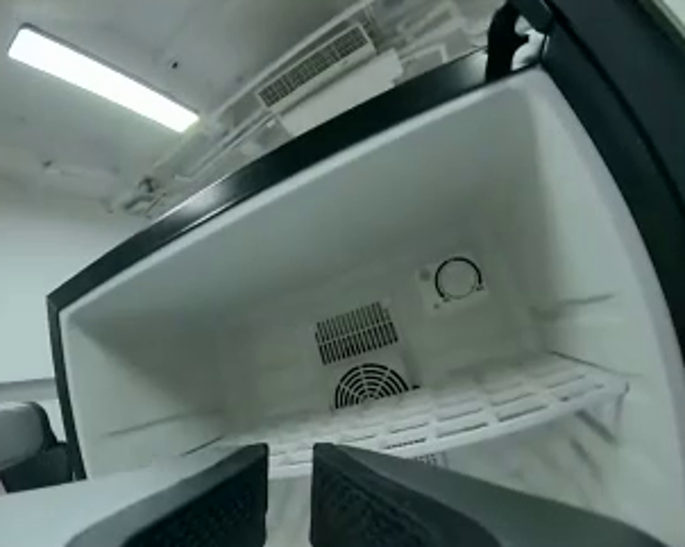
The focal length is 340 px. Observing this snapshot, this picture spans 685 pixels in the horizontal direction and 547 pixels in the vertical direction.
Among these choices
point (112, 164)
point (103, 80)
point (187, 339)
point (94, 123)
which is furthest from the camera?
point (112, 164)

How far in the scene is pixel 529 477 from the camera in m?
0.298

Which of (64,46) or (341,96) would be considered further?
(341,96)

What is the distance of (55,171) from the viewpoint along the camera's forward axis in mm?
2235

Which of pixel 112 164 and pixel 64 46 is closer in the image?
pixel 64 46

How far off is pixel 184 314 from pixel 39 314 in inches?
108.74

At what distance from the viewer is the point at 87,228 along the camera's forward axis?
265.0 centimetres

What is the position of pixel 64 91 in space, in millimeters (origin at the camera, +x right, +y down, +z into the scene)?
(-1981, -1368, 1862)

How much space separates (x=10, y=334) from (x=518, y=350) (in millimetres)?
2954

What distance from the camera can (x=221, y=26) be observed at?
209.1 cm

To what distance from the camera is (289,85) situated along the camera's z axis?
229.4cm

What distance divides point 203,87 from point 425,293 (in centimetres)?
298.6

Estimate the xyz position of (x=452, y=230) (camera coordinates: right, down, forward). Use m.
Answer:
(0.109, -0.043, 0.337)

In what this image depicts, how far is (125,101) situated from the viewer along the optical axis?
1.681 m

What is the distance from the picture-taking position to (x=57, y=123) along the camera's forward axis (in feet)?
6.745

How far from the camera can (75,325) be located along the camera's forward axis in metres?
0.244

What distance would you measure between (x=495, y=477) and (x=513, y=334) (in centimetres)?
14.7
